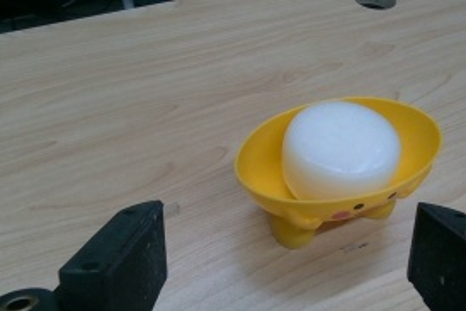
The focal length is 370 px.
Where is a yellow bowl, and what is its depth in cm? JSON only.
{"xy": [298, 216], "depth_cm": 19.6}
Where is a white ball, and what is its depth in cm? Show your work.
Location: (340, 148)
Endpoints: (283, 151), (400, 151)
Size in pixels = 400 − 283 = 117 px
Actual size ≈ 6.4 cm
Depth = focal length × actual size / size in pixels = 370 × 6.4 / 117 = 20.2 cm
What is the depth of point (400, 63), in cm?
35.6
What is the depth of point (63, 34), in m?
0.370
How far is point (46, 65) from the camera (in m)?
0.338
